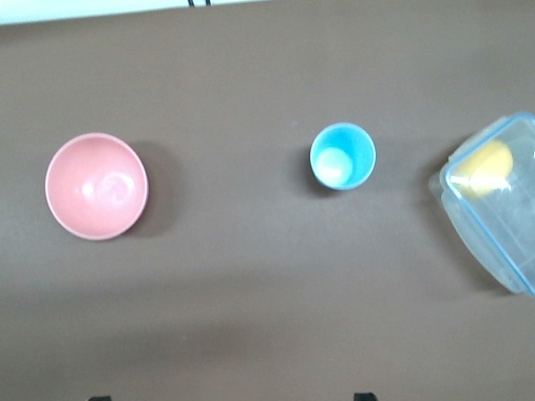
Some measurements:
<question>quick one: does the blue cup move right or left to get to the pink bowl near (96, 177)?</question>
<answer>left</answer>
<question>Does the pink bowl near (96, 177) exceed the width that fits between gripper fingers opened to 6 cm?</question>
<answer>yes</answer>
